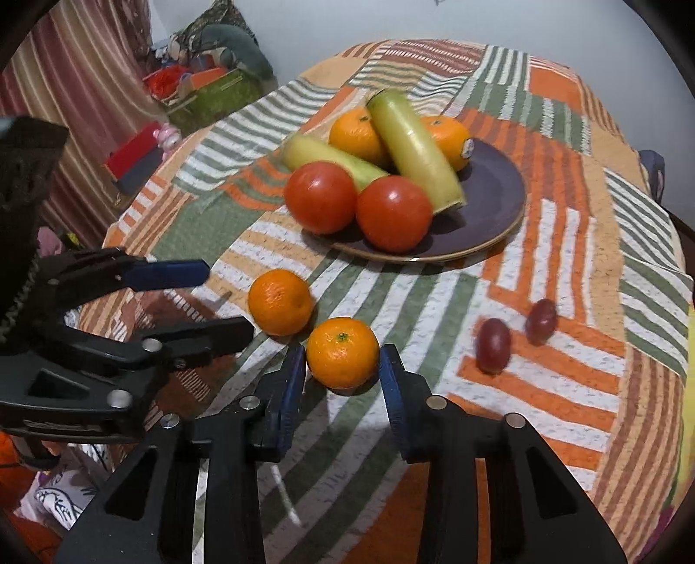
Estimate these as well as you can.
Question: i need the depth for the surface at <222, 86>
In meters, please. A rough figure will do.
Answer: 1.05 m

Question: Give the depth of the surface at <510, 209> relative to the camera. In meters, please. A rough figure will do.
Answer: 0.16 m

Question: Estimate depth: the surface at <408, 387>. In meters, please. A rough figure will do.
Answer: 0.09 m

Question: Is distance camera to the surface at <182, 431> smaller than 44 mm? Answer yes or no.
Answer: no

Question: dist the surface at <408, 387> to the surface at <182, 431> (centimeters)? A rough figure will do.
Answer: 7 cm

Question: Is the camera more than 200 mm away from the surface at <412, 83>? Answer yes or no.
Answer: yes

